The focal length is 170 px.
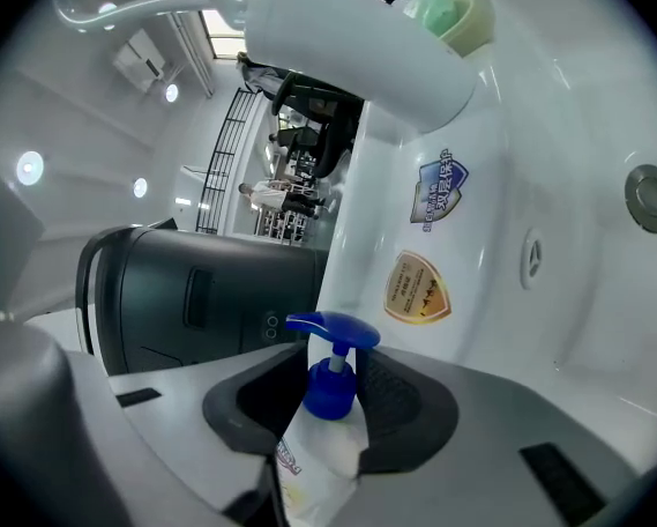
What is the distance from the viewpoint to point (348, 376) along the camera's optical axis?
0.315ft

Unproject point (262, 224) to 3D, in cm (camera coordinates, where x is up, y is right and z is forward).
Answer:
(116.4, -199.6, 501.9)

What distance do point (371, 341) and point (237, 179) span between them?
232.06 inches

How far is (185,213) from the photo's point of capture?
4.418m

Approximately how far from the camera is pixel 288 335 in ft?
1.134

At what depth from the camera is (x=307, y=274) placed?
37.7 centimetres

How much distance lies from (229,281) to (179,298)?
0.379ft

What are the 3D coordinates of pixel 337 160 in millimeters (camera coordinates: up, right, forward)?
(582, 51, 889)

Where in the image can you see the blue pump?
[331,358]

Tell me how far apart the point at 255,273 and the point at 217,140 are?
625.2 centimetres

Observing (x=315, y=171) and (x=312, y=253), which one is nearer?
(x=312, y=253)

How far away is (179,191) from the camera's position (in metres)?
4.150

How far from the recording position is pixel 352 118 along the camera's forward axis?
0.745 m

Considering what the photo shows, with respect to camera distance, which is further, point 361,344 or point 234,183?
point 234,183

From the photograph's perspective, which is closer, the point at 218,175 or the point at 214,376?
the point at 214,376

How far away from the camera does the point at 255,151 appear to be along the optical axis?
15.226ft

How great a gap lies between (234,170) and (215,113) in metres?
2.122

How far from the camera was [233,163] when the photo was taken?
4468mm
